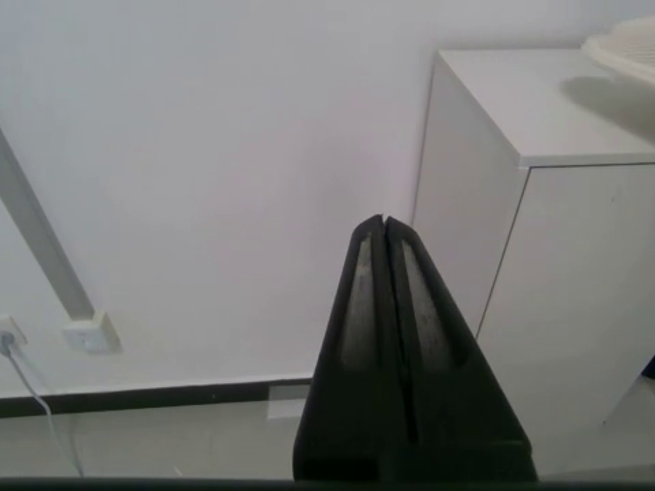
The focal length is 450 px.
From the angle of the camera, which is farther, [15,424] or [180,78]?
[15,424]

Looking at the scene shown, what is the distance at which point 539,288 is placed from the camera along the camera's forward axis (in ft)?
1.315

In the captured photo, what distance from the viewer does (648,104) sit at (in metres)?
0.390

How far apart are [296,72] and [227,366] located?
0.595 m

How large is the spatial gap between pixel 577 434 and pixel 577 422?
0.164 feet

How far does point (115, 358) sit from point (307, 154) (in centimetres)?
56.2

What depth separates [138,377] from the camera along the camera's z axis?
90.1 centimetres

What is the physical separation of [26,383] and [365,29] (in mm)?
881

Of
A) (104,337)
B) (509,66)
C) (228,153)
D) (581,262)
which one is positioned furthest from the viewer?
(104,337)

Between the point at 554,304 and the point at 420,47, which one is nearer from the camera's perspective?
the point at 554,304

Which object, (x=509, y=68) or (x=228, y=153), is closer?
(x=509, y=68)

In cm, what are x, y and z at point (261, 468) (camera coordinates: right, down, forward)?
(-12.6, 42.9, 85.9)

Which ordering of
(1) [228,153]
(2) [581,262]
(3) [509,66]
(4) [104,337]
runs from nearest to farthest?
(2) [581,262], (3) [509,66], (1) [228,153], (4) [104,337]

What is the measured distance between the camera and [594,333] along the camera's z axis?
465 mm

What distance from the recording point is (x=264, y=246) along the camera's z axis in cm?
69.9

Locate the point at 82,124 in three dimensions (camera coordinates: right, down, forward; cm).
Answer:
(-29.7, -14.7, 55.8)

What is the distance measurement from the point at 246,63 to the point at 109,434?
2.627ft

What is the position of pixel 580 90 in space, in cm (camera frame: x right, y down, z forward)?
(24.1, -14.8, 41.5)

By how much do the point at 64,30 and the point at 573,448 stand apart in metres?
0.899

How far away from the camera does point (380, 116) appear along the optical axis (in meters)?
0.573

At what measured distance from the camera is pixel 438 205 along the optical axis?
0.542m

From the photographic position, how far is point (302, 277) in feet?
2.457

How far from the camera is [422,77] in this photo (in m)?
0.542
